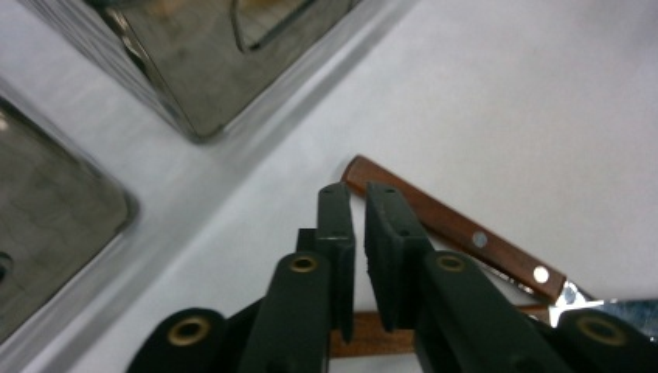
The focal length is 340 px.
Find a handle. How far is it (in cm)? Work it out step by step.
Location: (540, 280)
Edges: (348, 168), (560, 291)
Size in the image = √((560 − 348)² + (291 − 168)²) = 245 px
Actual size ≈ 9.6 cm
Distance = focal length × actual size ÷ size in the image = 340 × 9.6 ÷ 245 = 13.3 cm
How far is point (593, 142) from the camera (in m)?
0.165
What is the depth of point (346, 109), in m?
0.163
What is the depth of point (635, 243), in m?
0.148
